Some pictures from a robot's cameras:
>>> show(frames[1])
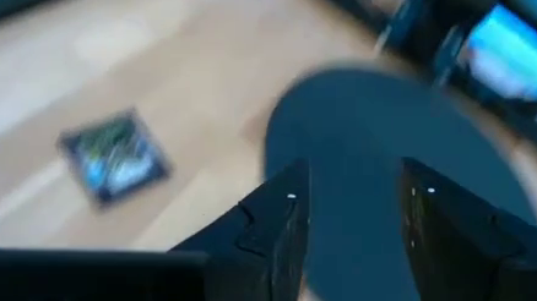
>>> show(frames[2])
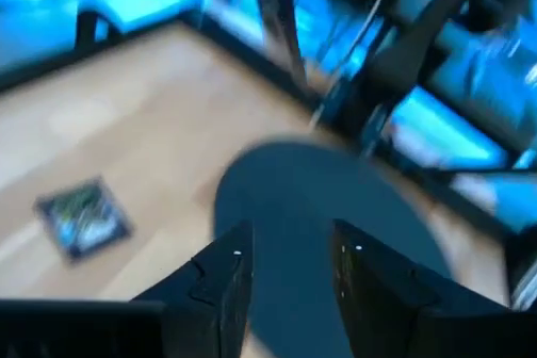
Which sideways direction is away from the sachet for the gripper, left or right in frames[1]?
right
